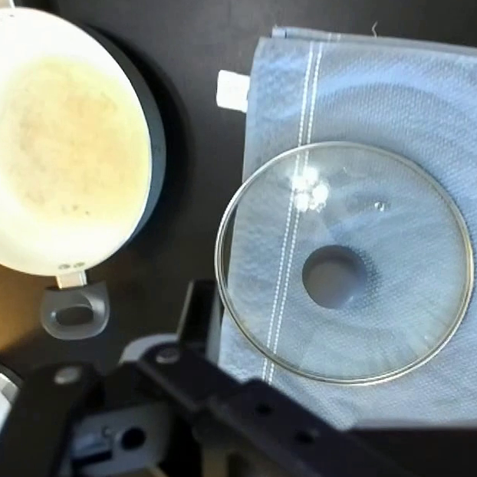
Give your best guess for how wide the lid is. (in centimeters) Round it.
27
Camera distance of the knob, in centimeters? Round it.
53
